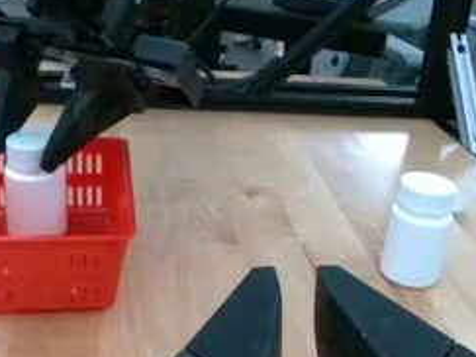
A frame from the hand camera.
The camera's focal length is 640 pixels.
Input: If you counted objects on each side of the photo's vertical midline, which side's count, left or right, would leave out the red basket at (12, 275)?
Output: right
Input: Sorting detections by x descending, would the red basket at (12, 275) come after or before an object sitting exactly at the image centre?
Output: after
